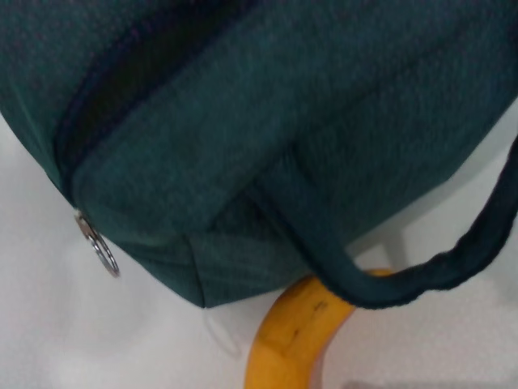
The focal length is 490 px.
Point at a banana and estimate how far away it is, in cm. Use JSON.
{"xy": [291, 339], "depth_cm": 26.4}
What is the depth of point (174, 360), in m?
0.306
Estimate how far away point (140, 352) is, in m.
0.311
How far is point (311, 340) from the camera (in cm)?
26.5
